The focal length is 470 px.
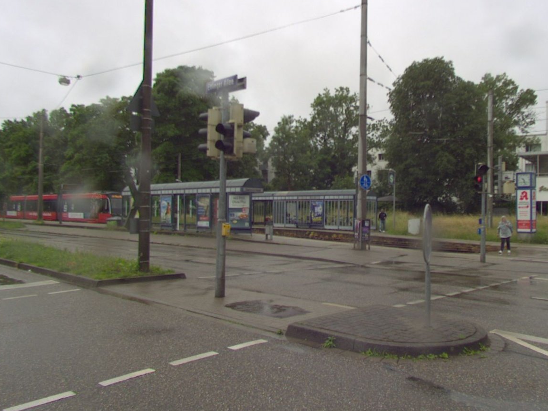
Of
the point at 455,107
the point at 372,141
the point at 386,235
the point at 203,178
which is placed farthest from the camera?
the point at 372,141

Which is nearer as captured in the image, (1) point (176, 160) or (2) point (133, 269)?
(2) point (133, 269)

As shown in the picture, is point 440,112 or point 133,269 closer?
point 133,269

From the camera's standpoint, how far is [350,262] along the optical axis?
640 inches

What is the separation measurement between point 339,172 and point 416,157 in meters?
23.5

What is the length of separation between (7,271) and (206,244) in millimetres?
12755

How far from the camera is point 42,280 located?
10349 millimetres

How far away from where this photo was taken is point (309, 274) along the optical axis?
1212 cm

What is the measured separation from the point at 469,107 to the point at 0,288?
4953 centimetres

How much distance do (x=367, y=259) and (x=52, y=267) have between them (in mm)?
10417

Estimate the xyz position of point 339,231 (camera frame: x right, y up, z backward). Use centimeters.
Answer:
(486, -186, -3495)

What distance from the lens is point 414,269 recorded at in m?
14.3

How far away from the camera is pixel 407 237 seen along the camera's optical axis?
30.2m

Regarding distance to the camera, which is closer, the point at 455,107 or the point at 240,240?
the point at 240,240

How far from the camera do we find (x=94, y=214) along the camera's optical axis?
50.5 meters

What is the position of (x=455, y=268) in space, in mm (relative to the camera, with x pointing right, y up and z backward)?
(5651, -1905, -14417)

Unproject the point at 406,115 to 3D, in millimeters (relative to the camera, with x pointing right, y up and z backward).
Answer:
(14388, 9407, -50377)

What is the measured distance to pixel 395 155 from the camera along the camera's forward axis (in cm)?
5324

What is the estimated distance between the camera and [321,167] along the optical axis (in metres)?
69.4

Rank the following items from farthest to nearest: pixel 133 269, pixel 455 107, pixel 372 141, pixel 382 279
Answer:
1. pixel 372 141
2. pixel 455 107
3. pixel 382 279
4. pixel 133 269

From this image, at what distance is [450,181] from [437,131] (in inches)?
222

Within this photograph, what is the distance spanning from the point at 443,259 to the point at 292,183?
1906 inches

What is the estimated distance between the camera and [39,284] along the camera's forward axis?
31.8 ft
